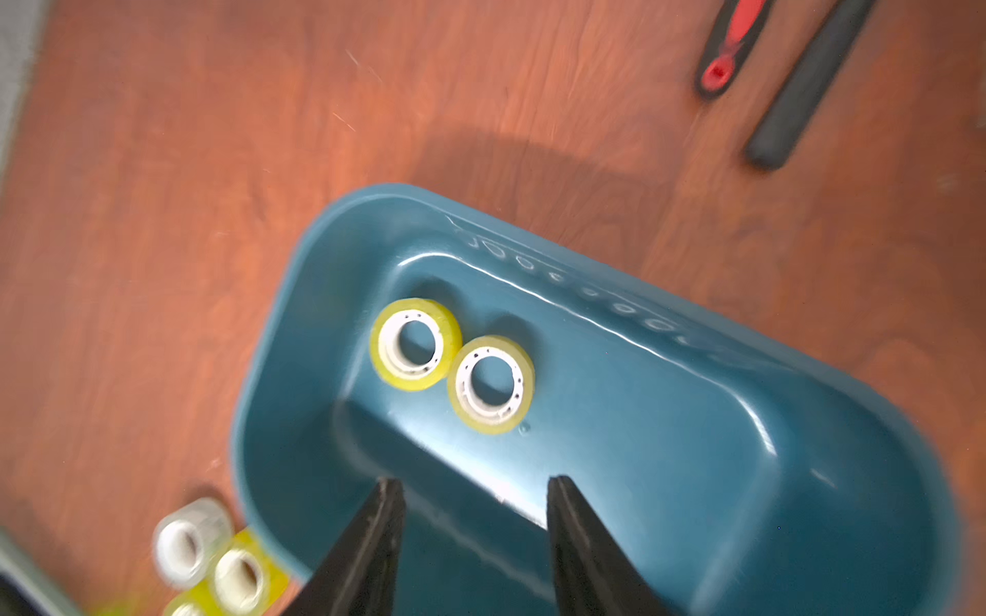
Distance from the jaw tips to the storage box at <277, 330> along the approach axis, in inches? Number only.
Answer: 2.9
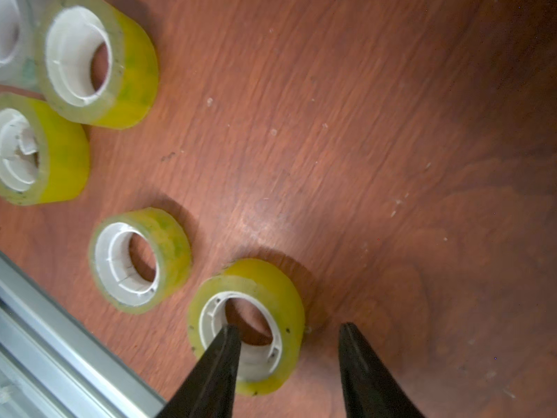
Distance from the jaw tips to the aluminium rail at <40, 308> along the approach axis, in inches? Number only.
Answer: 1.5
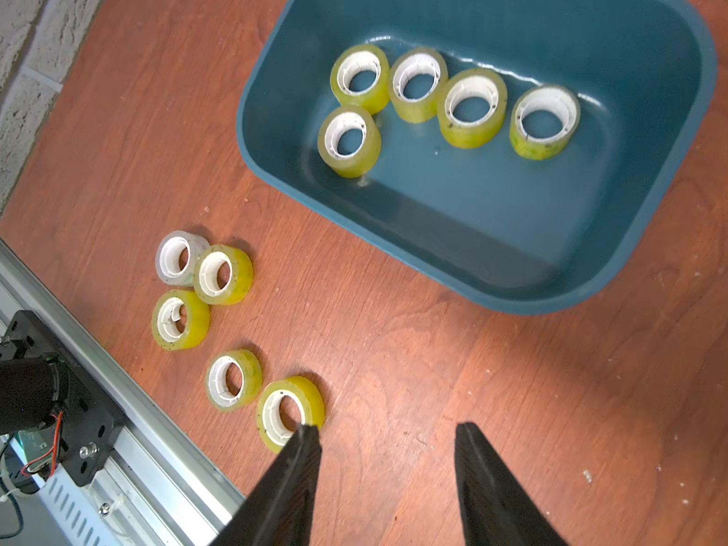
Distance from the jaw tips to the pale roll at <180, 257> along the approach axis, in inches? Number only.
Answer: 7.9
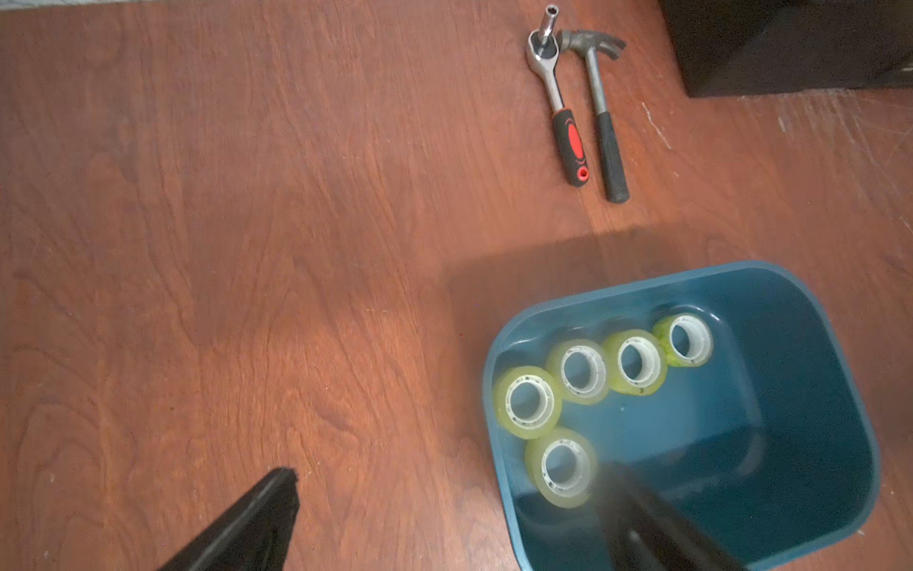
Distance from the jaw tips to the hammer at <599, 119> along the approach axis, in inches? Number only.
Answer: 11.0
